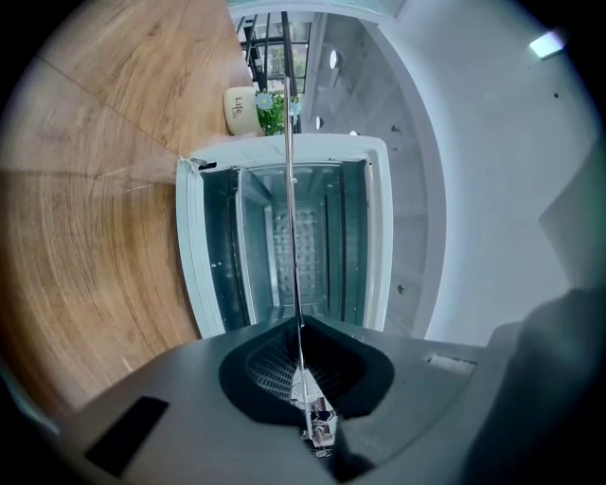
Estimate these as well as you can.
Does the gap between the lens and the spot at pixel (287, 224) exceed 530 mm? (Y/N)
N
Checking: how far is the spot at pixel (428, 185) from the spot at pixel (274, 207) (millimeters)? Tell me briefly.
approx 1556 mm
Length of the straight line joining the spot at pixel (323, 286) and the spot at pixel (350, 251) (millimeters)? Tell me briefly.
About 235 mm, straight-line.
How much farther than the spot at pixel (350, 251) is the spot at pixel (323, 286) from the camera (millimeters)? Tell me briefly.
It's 203 mm farther away.
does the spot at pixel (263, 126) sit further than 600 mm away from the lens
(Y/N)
N
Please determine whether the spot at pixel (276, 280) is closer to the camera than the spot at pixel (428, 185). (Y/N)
Y
